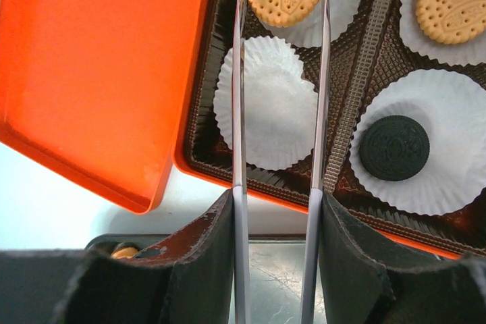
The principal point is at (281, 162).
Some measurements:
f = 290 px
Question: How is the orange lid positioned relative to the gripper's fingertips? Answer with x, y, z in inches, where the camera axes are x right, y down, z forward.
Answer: (-6.6, -4.5, 4.5)

